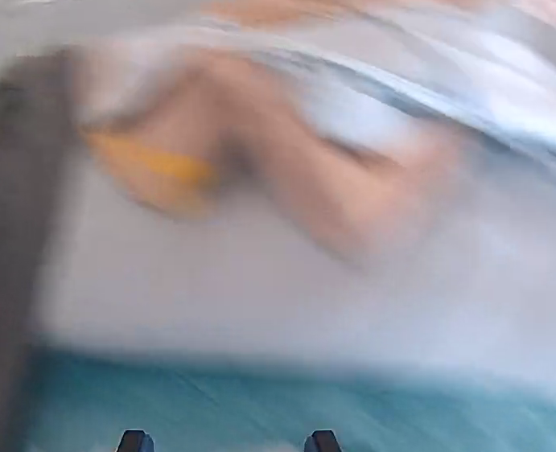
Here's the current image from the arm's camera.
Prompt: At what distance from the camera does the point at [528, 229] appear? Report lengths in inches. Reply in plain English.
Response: About 11.0 in from the camera.

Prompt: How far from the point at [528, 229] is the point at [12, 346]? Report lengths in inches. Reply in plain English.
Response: approx 13.9 in

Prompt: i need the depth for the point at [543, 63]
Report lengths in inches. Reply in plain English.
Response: It's 12.3 in away.

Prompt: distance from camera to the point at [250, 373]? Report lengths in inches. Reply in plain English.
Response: I'd estimate 11.3 in.

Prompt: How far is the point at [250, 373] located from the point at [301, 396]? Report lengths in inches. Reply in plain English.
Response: It comes to 1.3 in.

